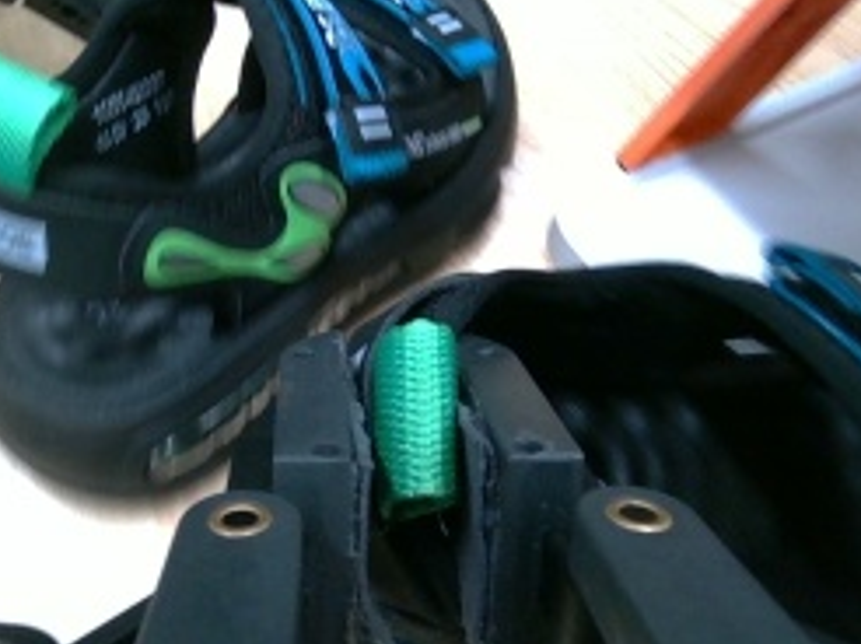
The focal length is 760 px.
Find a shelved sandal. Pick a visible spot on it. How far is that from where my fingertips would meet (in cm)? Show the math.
Where the fingertips would meet: pixel (387, 383), depth ≈ 11.2 cm
Shelved sandal: pixel (183, 246), depth ≈ 14.6 cm
Ahead = object depth - fingertip depth = 14.6 - 11.2 = 3.4 cm
Right of the fingertips ≈ -3.6 cm
Down from the fingertips ≈ -2.4 cm
Straight-line distance = sqrt(ahead^2 + right^2 + down^2) = sqrt(3.4^2 + (-3.6)^2 + (-2.4)^2) = 5.5 cm
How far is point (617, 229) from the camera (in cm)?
21.4
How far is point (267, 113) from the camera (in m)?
0.155
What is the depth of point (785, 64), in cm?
21.5
